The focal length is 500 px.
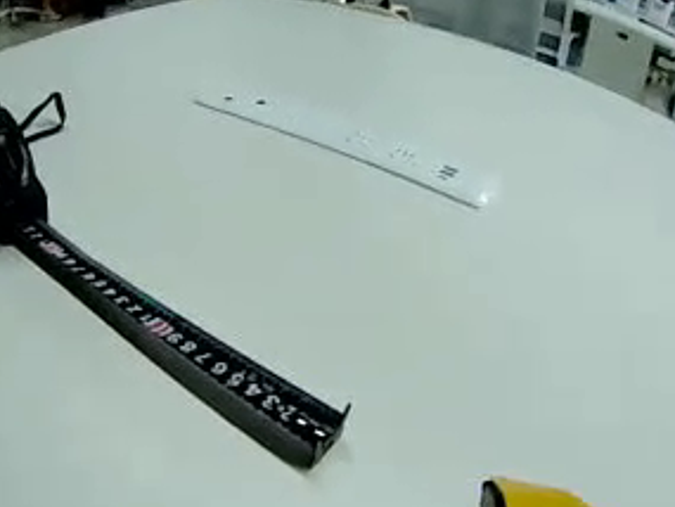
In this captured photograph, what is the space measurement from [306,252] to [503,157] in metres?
0.256

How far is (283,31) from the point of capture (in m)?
0.734

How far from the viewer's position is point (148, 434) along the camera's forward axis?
0.645 feet

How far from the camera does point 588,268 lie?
0.345 metres

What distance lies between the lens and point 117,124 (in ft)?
1.391

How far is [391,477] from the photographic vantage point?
7.97 inches

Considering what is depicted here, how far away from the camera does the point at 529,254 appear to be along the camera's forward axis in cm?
34.5

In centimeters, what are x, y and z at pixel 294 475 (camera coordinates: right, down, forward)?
(-1.4, 9.3, 19.6)

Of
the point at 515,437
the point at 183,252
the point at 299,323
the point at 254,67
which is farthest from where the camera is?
the point at 254,67

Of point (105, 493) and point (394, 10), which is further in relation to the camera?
point (394, 10)

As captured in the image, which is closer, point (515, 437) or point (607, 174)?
point (515, 437)

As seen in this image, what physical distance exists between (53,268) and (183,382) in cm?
11.4

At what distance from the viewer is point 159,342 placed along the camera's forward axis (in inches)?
8.81

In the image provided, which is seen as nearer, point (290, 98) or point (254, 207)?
point (254, 207)

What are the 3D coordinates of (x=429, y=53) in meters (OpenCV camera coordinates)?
(0.157, -0.307, 0.734)

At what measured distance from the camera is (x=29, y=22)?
3.409 meters

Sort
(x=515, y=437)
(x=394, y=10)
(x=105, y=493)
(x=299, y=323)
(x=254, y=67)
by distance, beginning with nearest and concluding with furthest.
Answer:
1. (x=105, y=493)
2. (x=515, y=437)
3. (x=299, y=323)
4. (x=254, y=67)
5. (x=394, y=10)

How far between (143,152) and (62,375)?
0.748 feet

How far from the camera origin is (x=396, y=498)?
0.195m

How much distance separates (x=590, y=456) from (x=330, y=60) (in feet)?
1.831

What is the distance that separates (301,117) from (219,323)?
0.273 metres

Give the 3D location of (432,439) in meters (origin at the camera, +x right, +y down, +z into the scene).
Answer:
(0.047, 0.085, 0.220)

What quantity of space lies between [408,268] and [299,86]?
308 millimetres
